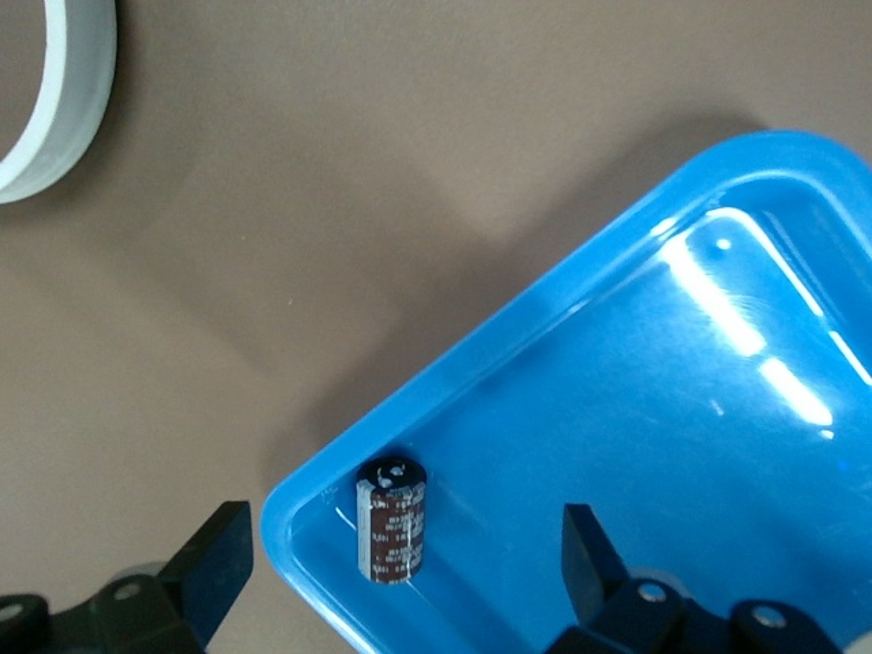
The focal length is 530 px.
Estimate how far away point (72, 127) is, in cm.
19.8
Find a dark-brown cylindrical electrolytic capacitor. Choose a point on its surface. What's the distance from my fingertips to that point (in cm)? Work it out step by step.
Where the fingertips would meet: at (407, 532), depth: about 16.4 cm
Dark-brown cylindrical electrolytic capacitor: at (393, 521), depth: about 21.6 cm
Forward = object depth - fingertip depth = 21.6 - 16.4 = 5.2 cm
Right of the fingertips: about -0.9 cm
Down from the fingertips: about 1.5 cm
Straight-line distance = sqrt(forward^2 + right^2 + down^2) = sqrt(5.2^2 + (-0.9)^2 + 1.5^2) = 5.5 cm
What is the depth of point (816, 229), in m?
0.168
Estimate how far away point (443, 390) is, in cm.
19.1
